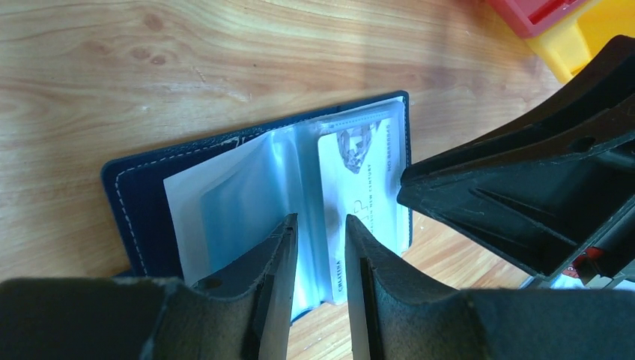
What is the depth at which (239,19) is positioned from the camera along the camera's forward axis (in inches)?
4.71

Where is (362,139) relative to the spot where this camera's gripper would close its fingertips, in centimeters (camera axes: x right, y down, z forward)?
(2.0, -3.8, 0.7)

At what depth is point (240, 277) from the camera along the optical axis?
7.8 cm

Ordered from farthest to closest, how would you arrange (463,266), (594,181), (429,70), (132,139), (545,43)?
(463,266) → (545,43) → (429,70) → (594,181) → (132,139)

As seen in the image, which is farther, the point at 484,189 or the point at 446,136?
the point at 446,136

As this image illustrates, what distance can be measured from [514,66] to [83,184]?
0.32m

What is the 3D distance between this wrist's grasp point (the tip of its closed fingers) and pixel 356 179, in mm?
27

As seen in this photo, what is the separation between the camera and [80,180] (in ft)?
0.32

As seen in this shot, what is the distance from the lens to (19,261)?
0.306 feet

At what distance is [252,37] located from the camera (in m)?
0.12

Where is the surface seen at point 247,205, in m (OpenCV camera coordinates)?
(-0.031, 0.009, 0.132)

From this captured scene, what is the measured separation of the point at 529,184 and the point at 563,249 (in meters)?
0.03

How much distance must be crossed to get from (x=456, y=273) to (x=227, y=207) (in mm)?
244

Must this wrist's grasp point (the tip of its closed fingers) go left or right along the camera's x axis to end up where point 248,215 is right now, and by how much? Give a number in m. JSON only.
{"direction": "left", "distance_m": 0.029}

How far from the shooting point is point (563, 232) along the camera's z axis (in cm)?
14.3

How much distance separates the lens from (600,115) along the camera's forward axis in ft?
0.42

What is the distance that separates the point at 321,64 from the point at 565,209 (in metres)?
0.13

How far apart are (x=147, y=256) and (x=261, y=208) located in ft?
0.15

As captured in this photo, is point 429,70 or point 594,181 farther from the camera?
point 429,70

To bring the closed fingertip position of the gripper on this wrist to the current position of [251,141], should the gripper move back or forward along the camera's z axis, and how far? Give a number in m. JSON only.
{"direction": "back", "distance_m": 0.020}

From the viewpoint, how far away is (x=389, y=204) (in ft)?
0.59

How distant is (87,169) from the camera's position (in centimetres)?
9.9

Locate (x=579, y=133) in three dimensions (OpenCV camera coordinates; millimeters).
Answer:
(104, -20, 130)

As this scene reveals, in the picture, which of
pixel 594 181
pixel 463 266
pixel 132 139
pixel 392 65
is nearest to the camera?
pixel 132 139

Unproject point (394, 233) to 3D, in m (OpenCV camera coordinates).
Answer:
(0.042, 0.030, 0.190)

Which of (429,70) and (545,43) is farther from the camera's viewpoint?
(545,43)

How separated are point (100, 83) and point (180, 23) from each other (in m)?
0.03
